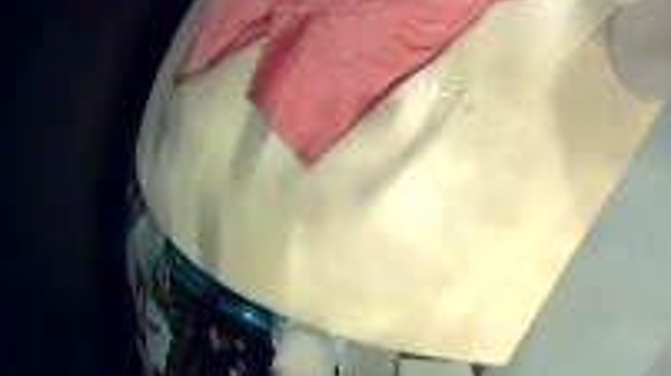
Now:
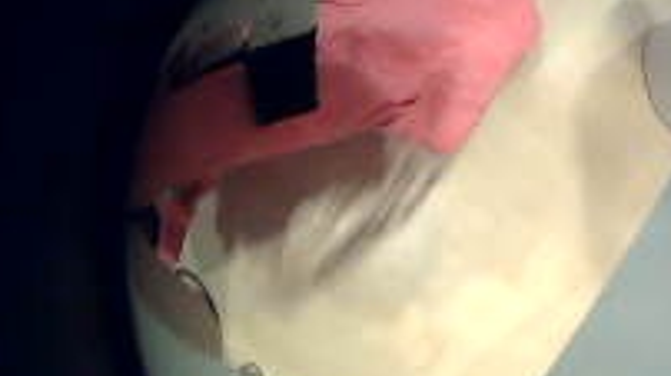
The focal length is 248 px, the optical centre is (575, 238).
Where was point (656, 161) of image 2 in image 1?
[627, 121]
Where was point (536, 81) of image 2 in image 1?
[516, 70]
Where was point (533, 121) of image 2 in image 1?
[516, 101]
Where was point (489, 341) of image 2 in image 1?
[495, 269]
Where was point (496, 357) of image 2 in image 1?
[501, 283]
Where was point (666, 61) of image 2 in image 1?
[626, 37]
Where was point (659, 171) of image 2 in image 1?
[631, 130]
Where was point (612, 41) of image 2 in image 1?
[580, 25]
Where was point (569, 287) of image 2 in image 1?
[556, 227]
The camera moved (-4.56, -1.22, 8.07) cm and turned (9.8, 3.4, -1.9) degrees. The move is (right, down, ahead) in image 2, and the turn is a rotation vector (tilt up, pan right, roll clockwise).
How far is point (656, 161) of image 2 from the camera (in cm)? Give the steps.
Same point in image 1: (627, 121)
Lens distortion: too large to triangulate
Estimated depth ≈ 33.5 cm
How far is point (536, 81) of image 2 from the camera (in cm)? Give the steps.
Same point in image 1: (516, 70)
Lens distortion: too large to triangulate
Estimated depth ≈ 20.9 cm
